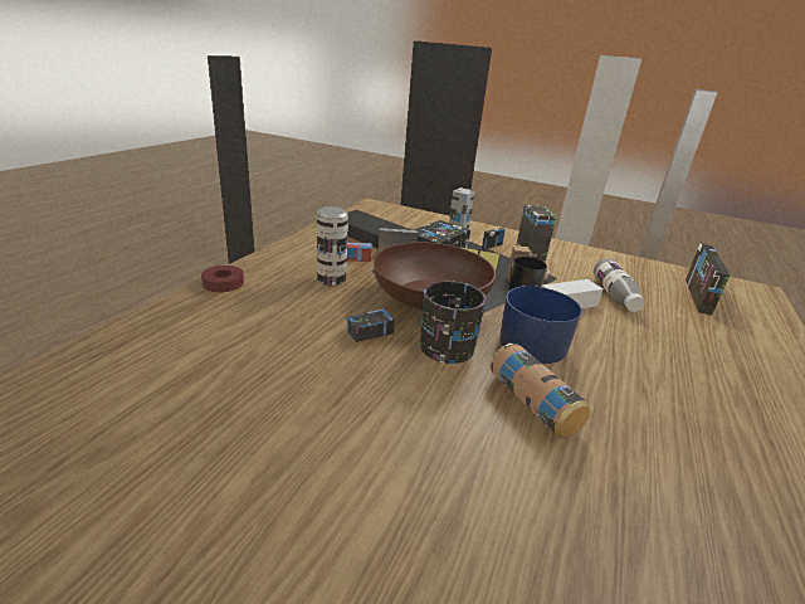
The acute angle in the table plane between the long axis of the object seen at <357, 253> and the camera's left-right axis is 4 deg.
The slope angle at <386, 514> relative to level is 0 deg.
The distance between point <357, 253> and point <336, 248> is 13.6 cm.
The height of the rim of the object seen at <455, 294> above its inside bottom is 8.5 cm.
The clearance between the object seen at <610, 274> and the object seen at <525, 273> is 12.4 cm.
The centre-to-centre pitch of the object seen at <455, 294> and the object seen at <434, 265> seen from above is 15.5 cm.
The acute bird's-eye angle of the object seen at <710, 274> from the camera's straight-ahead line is 18 deg.
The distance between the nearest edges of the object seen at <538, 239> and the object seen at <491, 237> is 4.3 cm.
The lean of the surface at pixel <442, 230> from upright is 90 deg.
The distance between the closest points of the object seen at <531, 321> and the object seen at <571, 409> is 3.1 cm.
